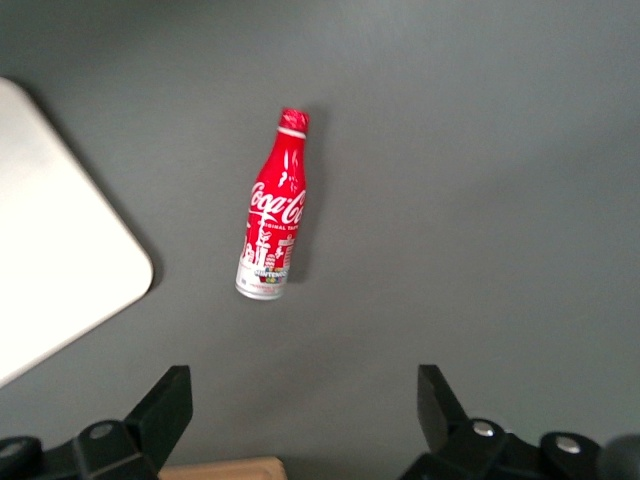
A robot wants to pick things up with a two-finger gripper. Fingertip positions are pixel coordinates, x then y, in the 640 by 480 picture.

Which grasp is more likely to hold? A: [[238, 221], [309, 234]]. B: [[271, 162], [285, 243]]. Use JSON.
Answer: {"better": "A", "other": "too_narrow"}

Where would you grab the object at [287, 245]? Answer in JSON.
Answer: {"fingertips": [[243, 197], [312, 213]]}

